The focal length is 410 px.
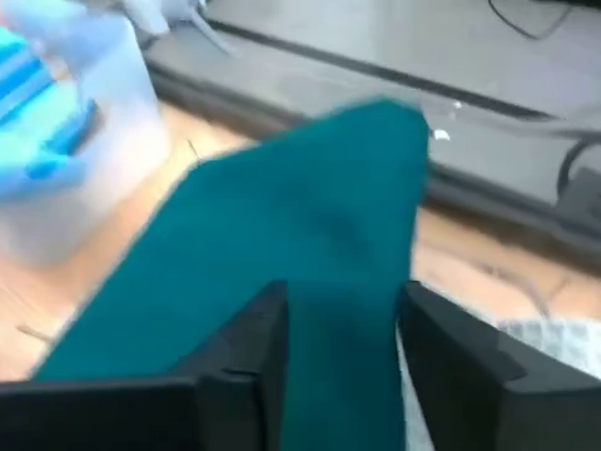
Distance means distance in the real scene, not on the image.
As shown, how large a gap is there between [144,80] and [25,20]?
4.98 inches

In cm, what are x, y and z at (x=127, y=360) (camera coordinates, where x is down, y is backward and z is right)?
(4.6, -13.9, -5.9)

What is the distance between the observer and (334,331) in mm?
147

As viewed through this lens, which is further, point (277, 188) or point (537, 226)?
point (537, 226)

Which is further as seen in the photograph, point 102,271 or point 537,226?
point 102,271

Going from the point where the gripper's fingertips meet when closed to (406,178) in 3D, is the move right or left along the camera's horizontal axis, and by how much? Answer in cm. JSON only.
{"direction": "right", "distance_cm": 3.3}

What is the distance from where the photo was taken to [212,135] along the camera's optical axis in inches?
11.28

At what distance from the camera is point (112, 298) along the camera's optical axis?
15.1 centimetres

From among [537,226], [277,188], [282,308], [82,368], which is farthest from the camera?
[537,226]

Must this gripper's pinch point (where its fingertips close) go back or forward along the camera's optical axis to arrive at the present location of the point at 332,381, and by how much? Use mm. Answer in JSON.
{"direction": "forward", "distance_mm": 30}

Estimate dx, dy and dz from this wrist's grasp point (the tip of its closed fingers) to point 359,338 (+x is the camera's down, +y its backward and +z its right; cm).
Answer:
(2.1, -3.6, 0.8)

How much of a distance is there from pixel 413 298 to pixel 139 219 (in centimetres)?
20.6

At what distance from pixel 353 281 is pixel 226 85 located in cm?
20.5

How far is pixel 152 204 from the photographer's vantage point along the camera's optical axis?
0.853 ft

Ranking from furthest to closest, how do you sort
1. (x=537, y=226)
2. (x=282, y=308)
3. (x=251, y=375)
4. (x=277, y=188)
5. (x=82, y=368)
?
(x=537, y=226), (x=277, y=188), (x=82, y=368), (x=282, y=308), (x=251, y=375)

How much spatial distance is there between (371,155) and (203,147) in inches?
5.55

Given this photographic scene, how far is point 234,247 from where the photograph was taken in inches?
6.60

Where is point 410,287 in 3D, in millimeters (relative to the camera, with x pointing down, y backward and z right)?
(15, -100, 27)

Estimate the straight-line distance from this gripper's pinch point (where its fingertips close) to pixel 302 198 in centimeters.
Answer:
7.6

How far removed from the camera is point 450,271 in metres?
0.21

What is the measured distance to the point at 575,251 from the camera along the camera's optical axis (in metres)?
0.20

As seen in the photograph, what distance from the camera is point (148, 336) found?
144 millimetres

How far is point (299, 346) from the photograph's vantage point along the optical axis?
0.14m

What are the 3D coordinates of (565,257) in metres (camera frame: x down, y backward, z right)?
(0.016, -0.200, 0.133)

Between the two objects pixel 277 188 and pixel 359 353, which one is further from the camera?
pixel 277 188

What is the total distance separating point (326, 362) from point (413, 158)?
0.10m

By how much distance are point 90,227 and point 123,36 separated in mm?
114
